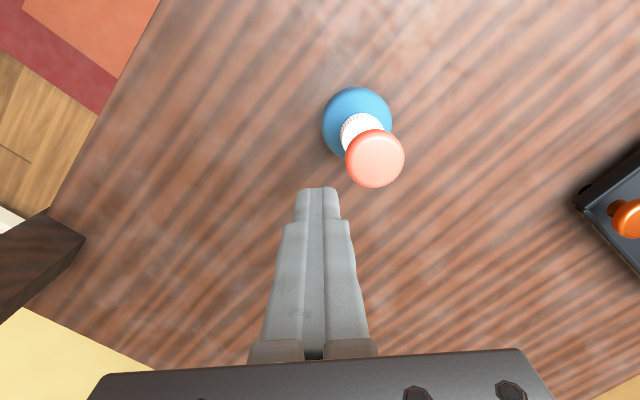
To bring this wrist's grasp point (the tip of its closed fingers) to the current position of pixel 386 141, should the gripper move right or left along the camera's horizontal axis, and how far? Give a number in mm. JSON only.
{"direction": "right", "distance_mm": 38}

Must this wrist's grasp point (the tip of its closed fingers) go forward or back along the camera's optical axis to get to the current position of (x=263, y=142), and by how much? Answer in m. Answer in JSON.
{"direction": "forward", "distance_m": 0.123}

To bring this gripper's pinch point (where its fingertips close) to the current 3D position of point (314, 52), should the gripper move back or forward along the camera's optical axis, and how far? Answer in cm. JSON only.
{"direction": "forward", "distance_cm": 9.1}

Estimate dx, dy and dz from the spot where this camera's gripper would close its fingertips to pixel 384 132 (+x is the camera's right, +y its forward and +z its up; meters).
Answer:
(0.037, 0.005, 0.038)

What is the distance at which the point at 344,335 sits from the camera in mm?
76

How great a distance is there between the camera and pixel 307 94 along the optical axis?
0.274 meters

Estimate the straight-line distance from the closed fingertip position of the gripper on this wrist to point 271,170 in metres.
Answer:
0.146

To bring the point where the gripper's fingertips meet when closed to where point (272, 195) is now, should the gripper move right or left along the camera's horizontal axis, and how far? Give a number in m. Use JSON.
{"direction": "left", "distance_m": 0.046}

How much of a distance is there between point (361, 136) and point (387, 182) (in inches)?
1.24

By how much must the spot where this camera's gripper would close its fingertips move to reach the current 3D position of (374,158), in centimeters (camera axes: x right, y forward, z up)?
(3.2, 0.8, 2.4)

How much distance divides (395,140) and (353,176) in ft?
0.101

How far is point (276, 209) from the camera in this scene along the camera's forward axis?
321 millimetres

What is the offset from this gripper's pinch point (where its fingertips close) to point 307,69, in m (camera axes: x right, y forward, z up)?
(-0.009, 0.097, 0.112)

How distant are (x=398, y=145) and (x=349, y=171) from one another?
3.1 cm

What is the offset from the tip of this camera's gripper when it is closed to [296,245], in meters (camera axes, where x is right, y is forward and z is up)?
(-0.007, -0.054, -0.016)

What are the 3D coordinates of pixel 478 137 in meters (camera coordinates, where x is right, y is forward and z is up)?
(0.147, 0.291, 0.058)

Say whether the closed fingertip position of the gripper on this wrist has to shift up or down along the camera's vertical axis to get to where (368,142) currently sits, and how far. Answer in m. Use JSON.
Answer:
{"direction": "up", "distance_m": 0.033}

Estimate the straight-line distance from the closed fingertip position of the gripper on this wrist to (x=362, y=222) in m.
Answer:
0.168

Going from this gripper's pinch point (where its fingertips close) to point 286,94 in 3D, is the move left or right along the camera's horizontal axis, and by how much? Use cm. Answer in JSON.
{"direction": "left", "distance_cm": 2.8}

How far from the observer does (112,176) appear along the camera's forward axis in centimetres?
30.5
